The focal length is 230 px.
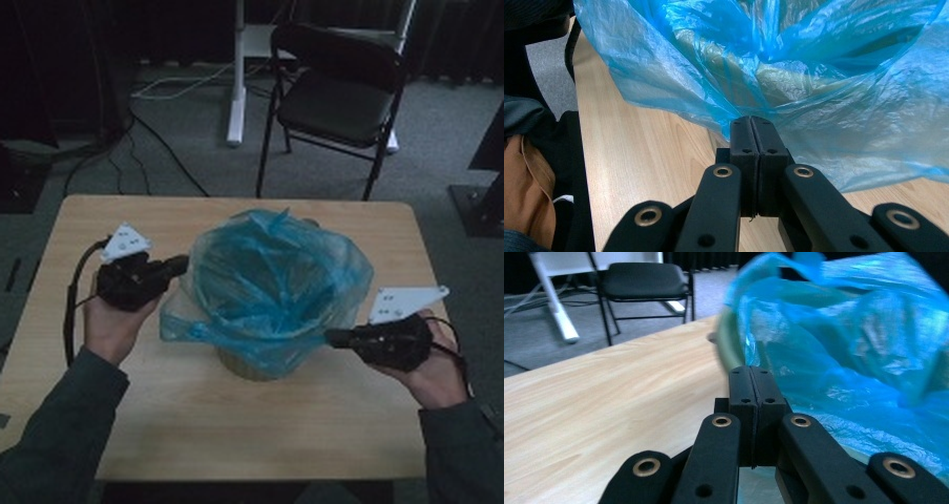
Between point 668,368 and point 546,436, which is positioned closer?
point 546,436

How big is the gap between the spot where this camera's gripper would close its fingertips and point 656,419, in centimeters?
25.4

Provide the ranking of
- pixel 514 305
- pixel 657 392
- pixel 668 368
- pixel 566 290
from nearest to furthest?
pixel 657 392, pixel 668 368, pixel 514 305, pixel 566 290

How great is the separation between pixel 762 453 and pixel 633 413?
29.8cm

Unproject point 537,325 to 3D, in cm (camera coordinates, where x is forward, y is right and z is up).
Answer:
(144.8, -120.7, 34.2)

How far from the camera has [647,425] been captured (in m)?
0.327

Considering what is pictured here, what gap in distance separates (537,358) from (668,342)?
46.95 inches

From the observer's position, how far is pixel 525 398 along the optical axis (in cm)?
33.4

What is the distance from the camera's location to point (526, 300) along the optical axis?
156.7cm

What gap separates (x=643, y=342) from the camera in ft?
1.525

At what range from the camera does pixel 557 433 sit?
301 mm

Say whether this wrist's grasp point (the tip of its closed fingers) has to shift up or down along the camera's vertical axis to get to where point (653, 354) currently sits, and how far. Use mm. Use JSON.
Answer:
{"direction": "up", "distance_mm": 54}

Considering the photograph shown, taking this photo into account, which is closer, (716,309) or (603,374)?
(603,374)

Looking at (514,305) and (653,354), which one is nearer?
(653,354)

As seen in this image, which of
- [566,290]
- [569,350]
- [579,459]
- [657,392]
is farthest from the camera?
[566,290]

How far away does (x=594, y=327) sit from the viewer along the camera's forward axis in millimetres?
1505

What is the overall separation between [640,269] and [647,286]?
7.96 inches

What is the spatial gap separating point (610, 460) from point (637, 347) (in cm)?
23.7

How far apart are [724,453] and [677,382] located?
0.345 m

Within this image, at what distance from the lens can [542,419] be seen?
31.3 cm

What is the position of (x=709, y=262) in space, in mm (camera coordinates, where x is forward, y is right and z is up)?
(2410, -184, 1224)

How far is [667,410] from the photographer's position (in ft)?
1.145

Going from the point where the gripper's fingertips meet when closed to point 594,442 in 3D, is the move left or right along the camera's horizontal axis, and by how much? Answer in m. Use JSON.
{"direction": "left", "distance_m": 0.183}

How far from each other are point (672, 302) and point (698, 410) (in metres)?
1.601

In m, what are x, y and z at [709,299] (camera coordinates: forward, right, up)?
(1.992, -0.152, 0.687)

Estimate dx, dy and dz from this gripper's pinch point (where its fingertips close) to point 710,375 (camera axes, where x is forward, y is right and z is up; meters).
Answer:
(0.303, -0.039, 0.013)

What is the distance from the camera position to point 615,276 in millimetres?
1069
